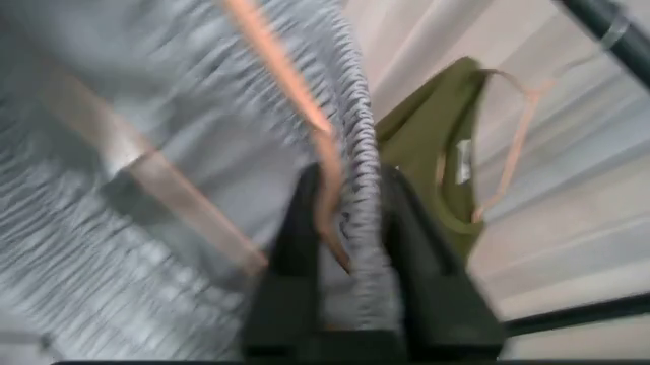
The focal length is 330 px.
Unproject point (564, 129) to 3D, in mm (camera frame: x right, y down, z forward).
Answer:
(699, -152, 921)

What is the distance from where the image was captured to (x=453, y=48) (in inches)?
40.87

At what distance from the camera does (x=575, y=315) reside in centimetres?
41.4

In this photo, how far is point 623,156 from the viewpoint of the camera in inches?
33.61

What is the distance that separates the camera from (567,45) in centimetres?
84.7

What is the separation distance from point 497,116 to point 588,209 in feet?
1.281

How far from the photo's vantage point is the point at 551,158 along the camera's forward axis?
0.964 m

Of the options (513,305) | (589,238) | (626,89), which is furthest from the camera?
(513,305)

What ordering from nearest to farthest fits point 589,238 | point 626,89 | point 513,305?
1. point 626,89
2. point 589,238
3. point 513,305

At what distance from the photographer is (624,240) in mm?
948

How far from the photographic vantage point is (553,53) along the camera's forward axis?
34.40 inches

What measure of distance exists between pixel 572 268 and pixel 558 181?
0.336m

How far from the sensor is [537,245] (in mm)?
1126

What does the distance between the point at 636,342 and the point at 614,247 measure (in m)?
0.334

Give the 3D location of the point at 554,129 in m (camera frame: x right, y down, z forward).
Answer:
(0.682, -0.155, 0.939)

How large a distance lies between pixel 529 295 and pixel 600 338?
0.766 ft

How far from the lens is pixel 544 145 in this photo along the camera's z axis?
971mm

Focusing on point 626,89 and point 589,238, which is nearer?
point 626,89

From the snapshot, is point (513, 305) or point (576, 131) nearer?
point (576, 131)

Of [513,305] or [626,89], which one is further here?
[513,305]

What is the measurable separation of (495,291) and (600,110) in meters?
0.800

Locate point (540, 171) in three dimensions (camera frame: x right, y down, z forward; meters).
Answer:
(0.683, -0.033, 0.999)

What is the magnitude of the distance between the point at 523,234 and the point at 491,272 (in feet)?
0.790
